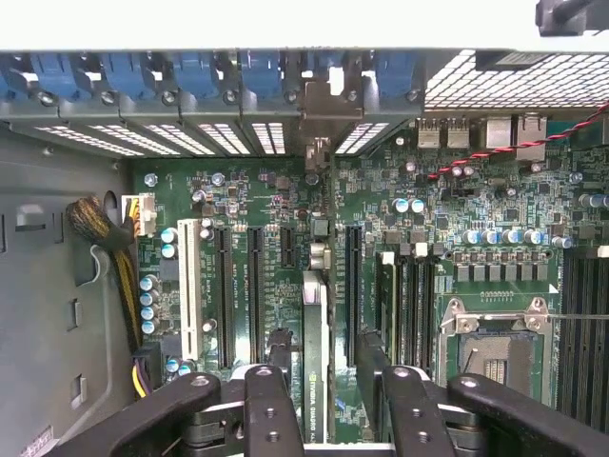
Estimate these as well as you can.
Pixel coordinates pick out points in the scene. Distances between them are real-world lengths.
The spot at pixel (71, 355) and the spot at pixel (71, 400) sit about 2 centimeters from each other.
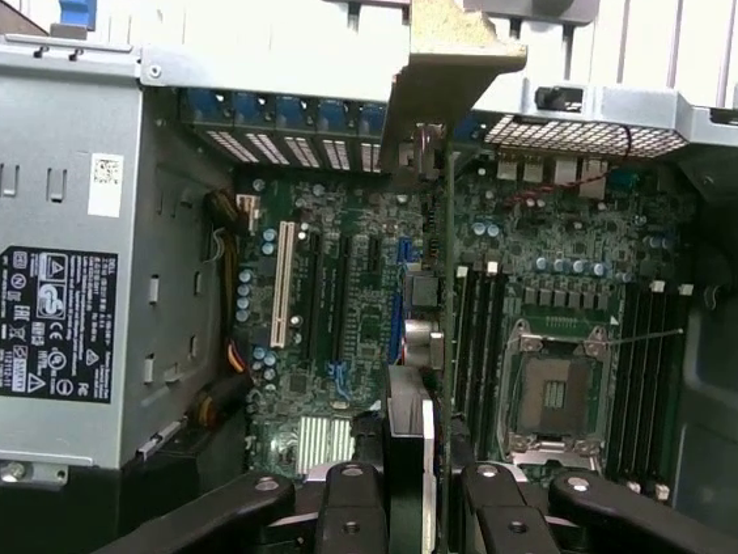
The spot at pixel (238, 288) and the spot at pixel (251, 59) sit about 18 centimeters from each other.
